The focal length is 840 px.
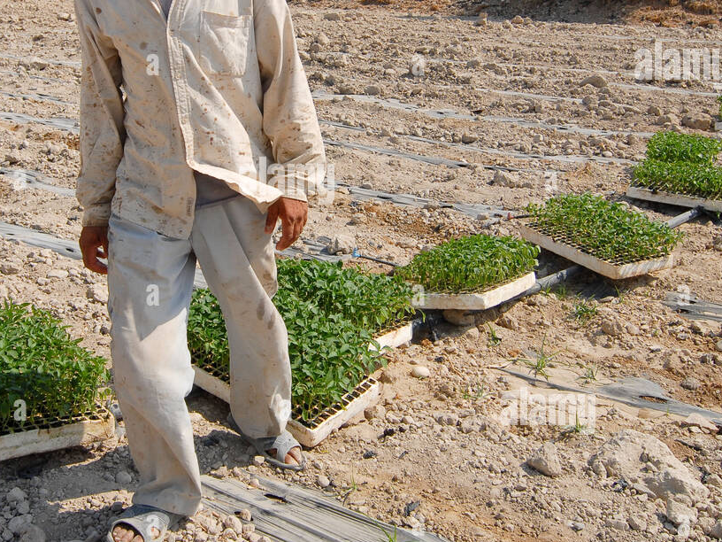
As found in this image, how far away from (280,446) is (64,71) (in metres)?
8.40

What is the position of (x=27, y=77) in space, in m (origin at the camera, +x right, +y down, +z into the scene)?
(-3.95, -2.29, 9.59)

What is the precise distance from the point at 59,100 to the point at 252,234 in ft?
22.5

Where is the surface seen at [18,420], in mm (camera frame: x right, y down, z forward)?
(-1177, 514, 2832)

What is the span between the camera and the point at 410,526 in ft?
9.04

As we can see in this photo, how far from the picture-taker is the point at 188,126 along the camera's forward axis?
2331 mm

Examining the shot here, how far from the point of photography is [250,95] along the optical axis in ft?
8.13

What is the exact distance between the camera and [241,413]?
2.90 metres

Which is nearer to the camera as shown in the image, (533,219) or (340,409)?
(340,409)

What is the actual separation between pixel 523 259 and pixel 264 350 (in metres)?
2.29

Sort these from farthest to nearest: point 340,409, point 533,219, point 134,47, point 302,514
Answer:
point 533,219
point 340,409
point 302,514
point 134,47

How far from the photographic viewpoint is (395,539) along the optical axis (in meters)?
2.64

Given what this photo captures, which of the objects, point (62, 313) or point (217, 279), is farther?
point (62, 313)

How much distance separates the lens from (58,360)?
2.98m

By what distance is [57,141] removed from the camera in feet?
23.0

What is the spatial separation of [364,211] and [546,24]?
12.3 metres

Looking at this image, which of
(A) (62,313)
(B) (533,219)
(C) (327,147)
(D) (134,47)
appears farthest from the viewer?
(C) (327,147)

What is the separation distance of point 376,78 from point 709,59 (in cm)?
588

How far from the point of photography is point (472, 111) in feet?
31.1

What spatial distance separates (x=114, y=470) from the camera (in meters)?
2.86

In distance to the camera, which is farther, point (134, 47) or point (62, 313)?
point (62, 313)

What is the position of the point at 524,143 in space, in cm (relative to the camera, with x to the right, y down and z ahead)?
(153, -121, 802)

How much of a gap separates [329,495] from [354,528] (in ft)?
0.66
